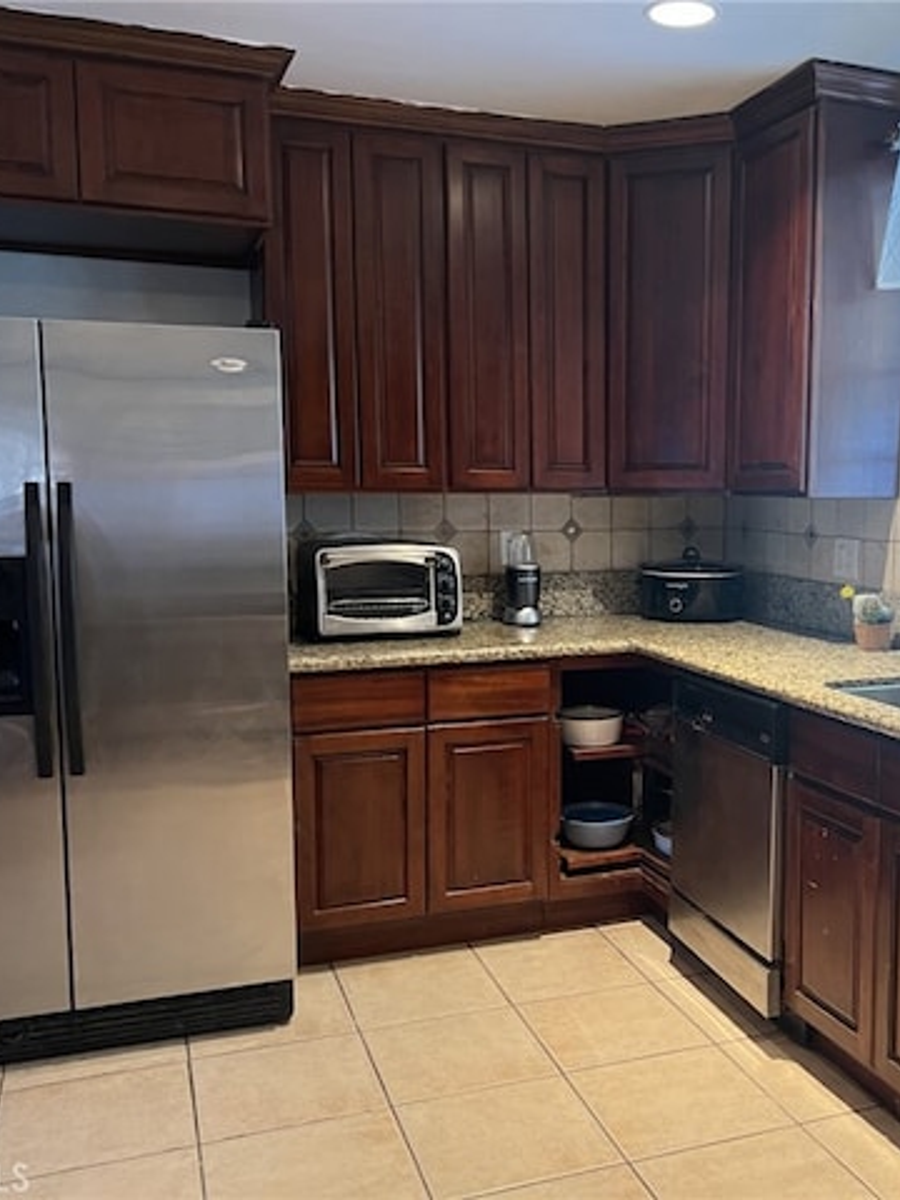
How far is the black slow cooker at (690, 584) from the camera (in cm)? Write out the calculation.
Edge pixels: (637, 584), (744, 584)
Real span: about 35.4 cm
Span in pixels = 744 - 637 = 107 px
Focal length: about 1140 px
Distance from the camera = focal length * real span / span in pixels = 1140 * 35.4 / 107 = 377.2 cm
